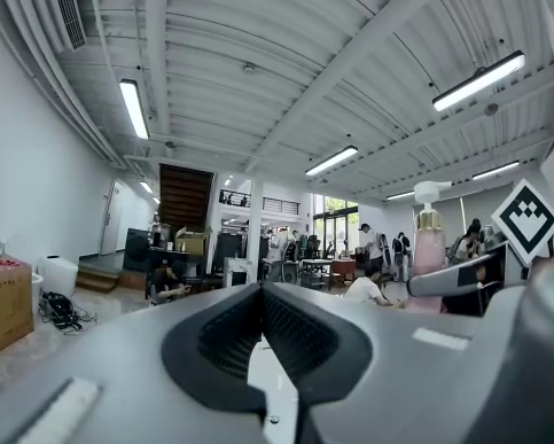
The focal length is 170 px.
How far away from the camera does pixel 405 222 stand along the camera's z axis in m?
5.298

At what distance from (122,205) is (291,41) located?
5.751 metres

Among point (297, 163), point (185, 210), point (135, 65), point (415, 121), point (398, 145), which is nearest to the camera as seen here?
point (135, 65)

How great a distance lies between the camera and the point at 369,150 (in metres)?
2.918

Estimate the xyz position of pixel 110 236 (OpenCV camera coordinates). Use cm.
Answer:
(-458.3, 54.8, 364.3)

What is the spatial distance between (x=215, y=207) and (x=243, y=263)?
1.567 metres

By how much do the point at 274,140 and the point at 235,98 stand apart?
87.1 cm

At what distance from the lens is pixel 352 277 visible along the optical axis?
499.2 cm

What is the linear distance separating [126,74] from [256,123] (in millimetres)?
1872

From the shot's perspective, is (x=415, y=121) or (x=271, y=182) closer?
(x=415, y=121)

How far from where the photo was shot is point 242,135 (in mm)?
2648

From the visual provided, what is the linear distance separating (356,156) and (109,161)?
534.5 centimetres

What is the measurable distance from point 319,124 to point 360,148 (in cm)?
107.8

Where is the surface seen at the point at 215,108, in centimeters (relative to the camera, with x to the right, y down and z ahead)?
(-83.8, -154.4, 197.0)

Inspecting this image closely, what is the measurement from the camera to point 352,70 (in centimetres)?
134.9

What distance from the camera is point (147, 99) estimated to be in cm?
161.0

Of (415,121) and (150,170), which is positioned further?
(150,170)

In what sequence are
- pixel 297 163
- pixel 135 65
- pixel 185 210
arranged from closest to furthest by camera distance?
1. pixel 135 65
2. pixel 297 163
3. pixel 185 210

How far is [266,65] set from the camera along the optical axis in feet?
4.452

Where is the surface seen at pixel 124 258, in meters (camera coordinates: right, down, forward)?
(-3.062, 0.834, 2.785)

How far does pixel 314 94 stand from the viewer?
1.547 m

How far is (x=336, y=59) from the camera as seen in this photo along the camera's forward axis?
1204 mm

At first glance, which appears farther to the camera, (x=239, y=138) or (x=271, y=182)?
(x=271, y=182)
